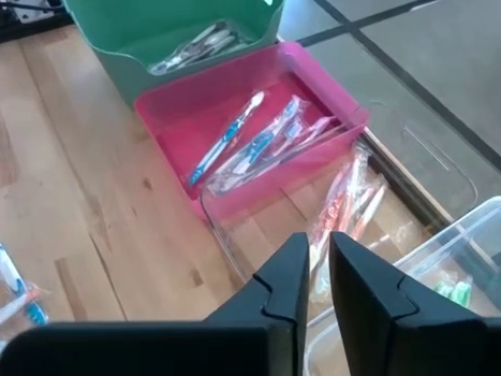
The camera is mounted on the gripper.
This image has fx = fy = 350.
Distance from the fingertips to the pink bin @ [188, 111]: 44.5cm.
To line the gripper up with the toothbrush @ [231, 133], it needs to move 9.7cm left.
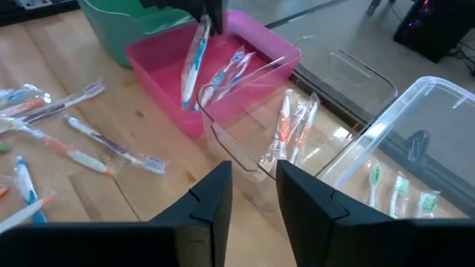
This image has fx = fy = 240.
Distance from the fingertips to the blue-and-white toothbrush @ [24, 182]: 33.8cm.
